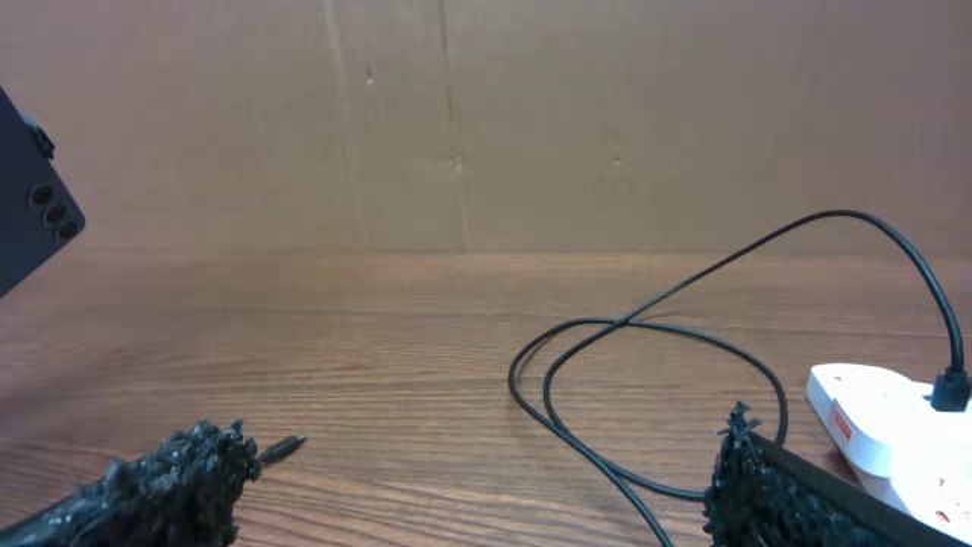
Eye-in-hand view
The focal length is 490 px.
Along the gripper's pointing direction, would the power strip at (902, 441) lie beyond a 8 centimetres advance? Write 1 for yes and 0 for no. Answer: 1
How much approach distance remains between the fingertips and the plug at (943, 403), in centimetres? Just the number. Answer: 13.6
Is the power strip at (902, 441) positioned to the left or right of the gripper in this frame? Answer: right
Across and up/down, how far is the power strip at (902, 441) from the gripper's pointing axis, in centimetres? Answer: 21.9 to the right, 11.5 down
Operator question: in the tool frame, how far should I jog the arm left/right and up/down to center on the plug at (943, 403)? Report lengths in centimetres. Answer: 24.3 to the right, 10.0 down
